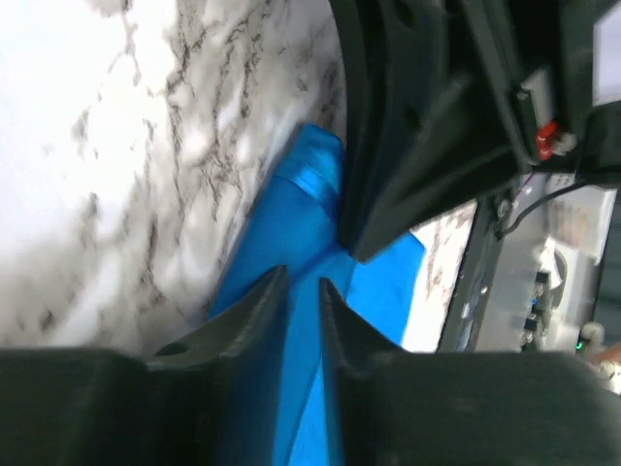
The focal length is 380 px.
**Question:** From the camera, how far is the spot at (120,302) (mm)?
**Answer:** 106

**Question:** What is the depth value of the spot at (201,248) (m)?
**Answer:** 0.126

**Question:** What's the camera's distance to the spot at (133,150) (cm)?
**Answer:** 10.3

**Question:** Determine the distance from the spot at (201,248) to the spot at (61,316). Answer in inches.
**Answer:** 1.7

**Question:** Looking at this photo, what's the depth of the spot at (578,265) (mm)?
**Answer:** 2042

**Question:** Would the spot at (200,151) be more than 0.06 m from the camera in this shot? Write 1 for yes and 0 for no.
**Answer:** 1

